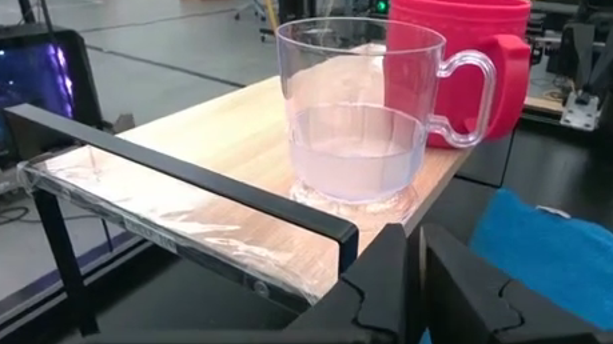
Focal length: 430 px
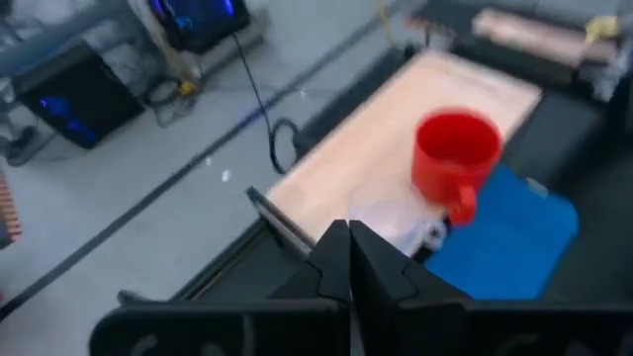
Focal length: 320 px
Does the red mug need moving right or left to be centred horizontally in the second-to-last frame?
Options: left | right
left
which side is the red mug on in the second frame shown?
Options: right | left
right
